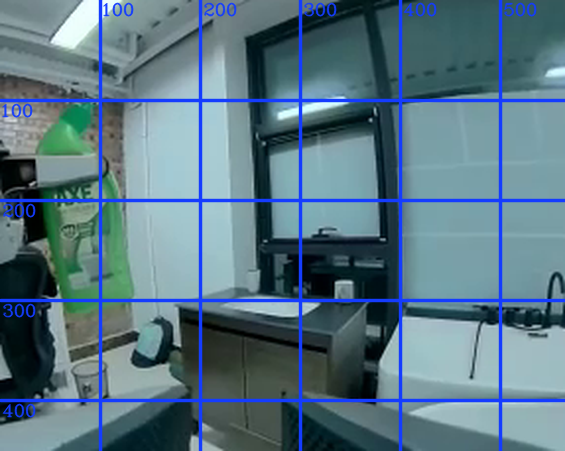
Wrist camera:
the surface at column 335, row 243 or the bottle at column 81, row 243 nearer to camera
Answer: The bottle at column 81, row 243
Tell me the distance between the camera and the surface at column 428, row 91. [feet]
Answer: 5.4 feet
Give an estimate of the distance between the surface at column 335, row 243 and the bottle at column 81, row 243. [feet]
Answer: 5.5 feet
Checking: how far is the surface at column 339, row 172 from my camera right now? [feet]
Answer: 6.2 feet
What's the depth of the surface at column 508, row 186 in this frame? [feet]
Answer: 4.7 feet
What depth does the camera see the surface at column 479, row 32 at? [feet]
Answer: 4.8 feet
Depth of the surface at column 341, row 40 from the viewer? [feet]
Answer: 6.2 feet
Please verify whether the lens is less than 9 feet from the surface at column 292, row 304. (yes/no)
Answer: Yes
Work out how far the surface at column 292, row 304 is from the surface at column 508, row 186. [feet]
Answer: 4.3 feet
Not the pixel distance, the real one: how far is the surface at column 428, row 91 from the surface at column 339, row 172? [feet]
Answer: 2.3 feet
